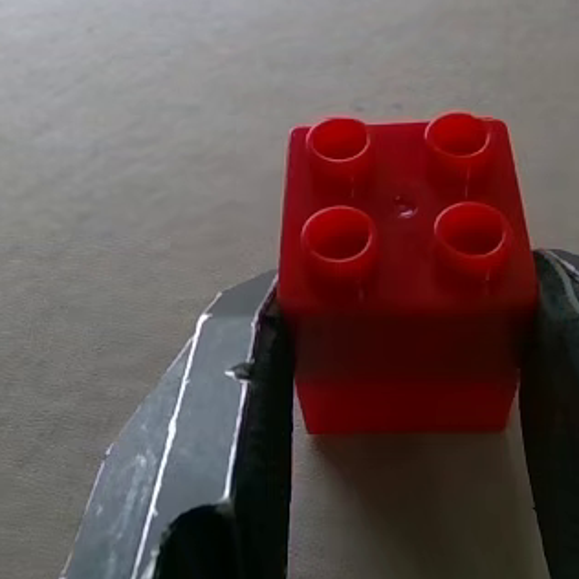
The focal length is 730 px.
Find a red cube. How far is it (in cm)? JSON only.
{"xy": [405, 261], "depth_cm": 8.5}
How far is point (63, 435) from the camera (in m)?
0.104
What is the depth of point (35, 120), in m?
0.154
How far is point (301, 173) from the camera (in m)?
0.094
